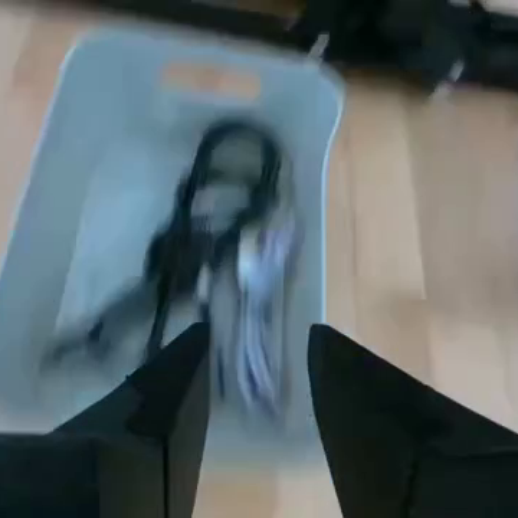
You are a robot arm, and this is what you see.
The side-to-side move that centers the gripper on the tray at [35, 245] is 93 millimetres left.
In this image, the depth of the tray at [35, 245] is roughly 208 millimetres.
